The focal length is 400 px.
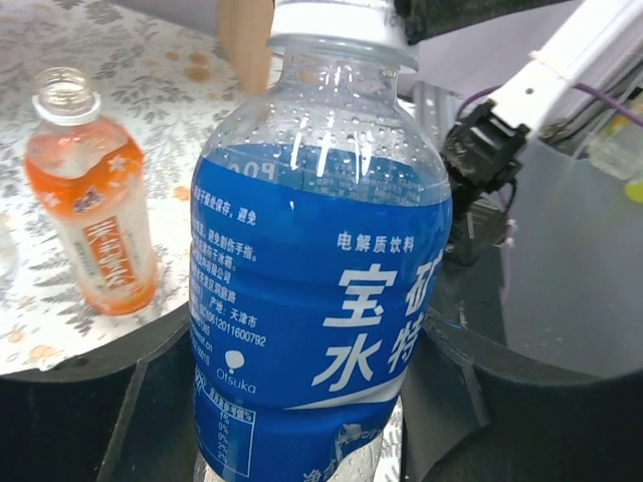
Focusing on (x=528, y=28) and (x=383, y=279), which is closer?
(x=383, y=279)

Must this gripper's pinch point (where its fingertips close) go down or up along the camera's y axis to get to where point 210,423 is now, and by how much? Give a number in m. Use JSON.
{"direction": "down", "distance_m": 0.024}

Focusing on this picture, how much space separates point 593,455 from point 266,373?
0.05 m

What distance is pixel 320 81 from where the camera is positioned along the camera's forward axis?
3.02 inches

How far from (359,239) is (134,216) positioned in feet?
0.83

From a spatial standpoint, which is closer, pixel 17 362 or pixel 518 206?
pixel 17 362

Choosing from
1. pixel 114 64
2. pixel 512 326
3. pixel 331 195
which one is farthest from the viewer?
pixel 114 64

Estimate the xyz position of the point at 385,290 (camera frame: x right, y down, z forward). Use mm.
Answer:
(13, 9, 74)

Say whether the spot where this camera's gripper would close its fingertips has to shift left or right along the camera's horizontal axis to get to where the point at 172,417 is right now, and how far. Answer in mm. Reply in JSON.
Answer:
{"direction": "left", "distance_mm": 31}

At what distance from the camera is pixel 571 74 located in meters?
0.38

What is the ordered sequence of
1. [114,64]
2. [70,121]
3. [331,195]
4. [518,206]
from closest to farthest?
[331,195] → [70,121] → [114,64] → [518,206]

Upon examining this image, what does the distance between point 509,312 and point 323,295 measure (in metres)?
0.47

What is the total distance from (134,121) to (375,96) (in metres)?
0.50

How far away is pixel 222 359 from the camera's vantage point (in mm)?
82

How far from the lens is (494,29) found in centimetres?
63.6

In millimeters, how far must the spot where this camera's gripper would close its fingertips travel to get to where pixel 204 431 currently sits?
66

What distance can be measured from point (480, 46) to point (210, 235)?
2.419 ft

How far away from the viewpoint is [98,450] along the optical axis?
0.06 metres

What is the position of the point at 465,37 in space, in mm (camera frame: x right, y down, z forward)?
(254, -346, 652)

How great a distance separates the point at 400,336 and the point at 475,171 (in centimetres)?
40.2

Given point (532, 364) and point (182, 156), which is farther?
point (182, 156)

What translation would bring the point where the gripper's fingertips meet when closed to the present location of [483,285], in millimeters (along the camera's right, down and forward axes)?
(211, 33, 335)

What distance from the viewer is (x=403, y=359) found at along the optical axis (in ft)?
0.29

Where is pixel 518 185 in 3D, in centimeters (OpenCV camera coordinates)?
(32.7, -9.5, 62.3)

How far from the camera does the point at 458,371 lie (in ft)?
0.25

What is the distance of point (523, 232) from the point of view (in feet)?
1.85

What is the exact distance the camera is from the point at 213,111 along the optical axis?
545mm
